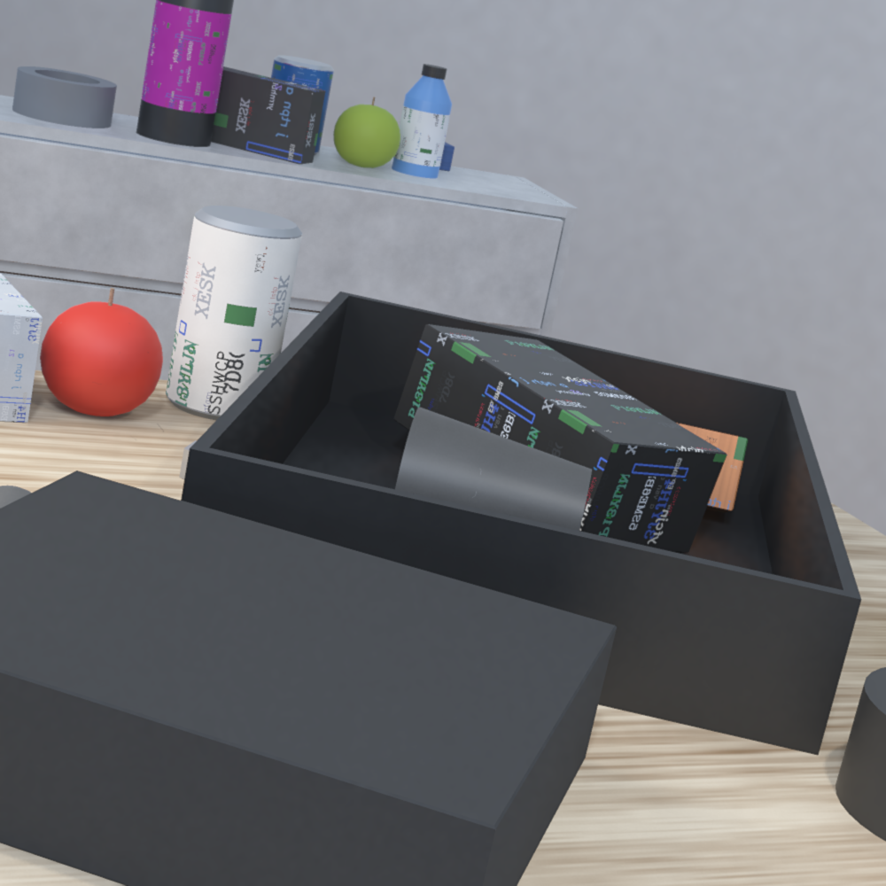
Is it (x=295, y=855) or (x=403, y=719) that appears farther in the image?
(x=403, y=719)

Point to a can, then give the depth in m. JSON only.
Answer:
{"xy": [230, 306], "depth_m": 1.105}

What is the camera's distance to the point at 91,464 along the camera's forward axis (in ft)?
3.287

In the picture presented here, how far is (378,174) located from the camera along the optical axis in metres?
2.230

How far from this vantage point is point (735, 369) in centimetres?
340.1

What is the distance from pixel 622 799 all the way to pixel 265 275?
0.476 metres

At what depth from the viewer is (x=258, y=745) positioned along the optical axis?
581mm

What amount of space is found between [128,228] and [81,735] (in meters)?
1.586

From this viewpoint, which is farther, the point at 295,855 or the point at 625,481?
the point at 625,481

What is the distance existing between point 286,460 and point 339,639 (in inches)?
15.77

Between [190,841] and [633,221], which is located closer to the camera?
[190,841]

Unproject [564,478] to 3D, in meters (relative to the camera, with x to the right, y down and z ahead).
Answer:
(0.060, 0.018, 0.912)

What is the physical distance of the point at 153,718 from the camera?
23.05 inches

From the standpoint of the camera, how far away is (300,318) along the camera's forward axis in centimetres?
221.8

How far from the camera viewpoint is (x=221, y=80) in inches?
85.20

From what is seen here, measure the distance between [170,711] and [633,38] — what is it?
2.952 meters

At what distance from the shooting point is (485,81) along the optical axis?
354.1 centimetres

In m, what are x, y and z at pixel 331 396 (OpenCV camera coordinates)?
(-0.073, -0.030, 1.209)
